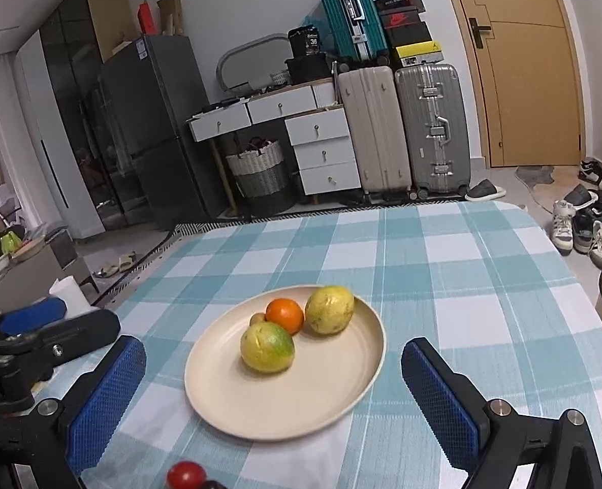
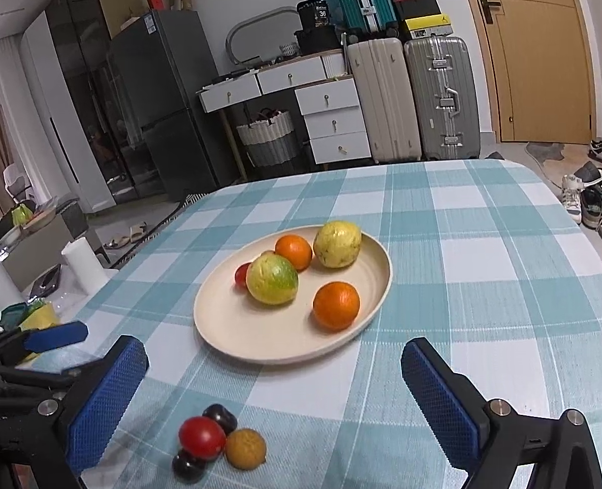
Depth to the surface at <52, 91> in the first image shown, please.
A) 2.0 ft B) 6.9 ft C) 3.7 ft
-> B) 6.9 ft
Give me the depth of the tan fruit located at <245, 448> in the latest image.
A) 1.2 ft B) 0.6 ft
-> B) 0.6 ft
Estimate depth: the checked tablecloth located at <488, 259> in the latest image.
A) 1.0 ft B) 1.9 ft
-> A) 1.0 ft
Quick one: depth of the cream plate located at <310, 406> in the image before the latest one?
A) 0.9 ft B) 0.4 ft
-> A) 0.9 ft
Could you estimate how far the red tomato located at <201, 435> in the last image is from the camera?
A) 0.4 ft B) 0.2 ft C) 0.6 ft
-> C) 0.6 ft
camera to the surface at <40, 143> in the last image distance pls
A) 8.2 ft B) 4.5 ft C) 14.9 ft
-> A) 8.2 ft
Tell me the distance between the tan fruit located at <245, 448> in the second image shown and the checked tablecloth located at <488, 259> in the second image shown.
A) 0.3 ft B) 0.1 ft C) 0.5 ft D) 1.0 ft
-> D) 1.0 ft
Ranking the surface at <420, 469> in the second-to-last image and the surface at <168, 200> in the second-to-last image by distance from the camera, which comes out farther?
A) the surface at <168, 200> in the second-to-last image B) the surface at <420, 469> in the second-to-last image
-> A) the surface at <168, 200> in the second-to-last image
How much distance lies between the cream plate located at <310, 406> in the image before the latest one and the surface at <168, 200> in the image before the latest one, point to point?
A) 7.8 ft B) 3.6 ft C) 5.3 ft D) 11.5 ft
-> A) 7.8 ft
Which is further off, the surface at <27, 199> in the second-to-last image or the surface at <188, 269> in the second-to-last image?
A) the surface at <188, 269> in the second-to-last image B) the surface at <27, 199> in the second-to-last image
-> B) the surface at <27, 199> in the second-to-last image
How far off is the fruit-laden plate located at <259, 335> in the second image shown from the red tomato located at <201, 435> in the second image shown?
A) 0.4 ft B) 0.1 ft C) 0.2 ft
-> A) 0.4 ft
